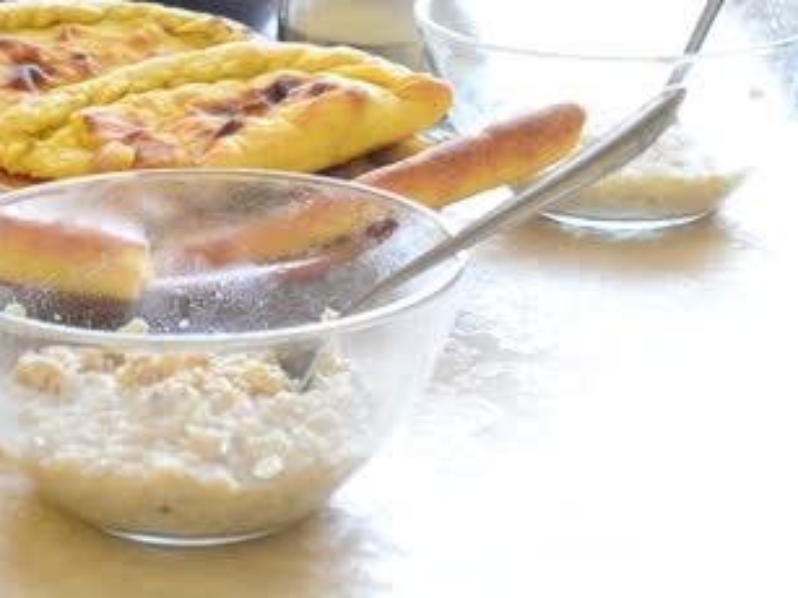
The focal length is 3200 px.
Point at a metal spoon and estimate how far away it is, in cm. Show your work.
Location: (521, 206)
Edges: (282, 362), (682, 97)
Size in the image = sqrt((682 - 282)**2 + (362 - 97)**2) = 480 px
Actual size ~ 13.2 cm
Distance = focal length * actual size / size in the image = 3200 * 13.2 / 480 = 88.0 cm
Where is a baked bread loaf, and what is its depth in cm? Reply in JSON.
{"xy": [219, 115], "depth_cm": 106.5}
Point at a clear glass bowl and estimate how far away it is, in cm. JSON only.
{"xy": [185, 341], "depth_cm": 82.0}
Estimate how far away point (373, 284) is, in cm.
91.6
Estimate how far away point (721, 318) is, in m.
1.012
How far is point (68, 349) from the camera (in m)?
0.840
